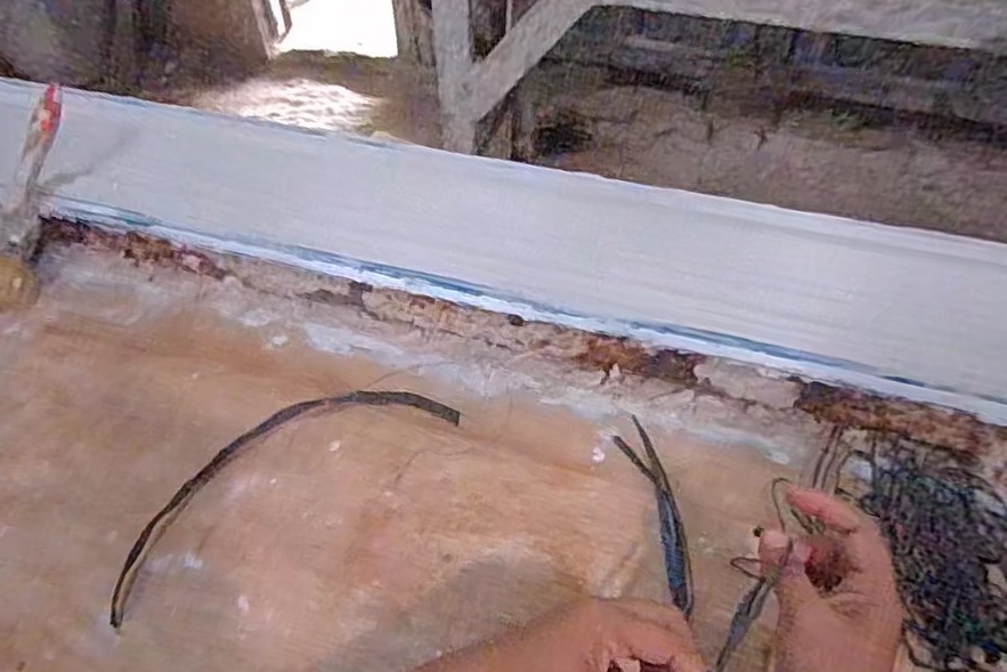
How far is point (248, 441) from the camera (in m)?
0.49
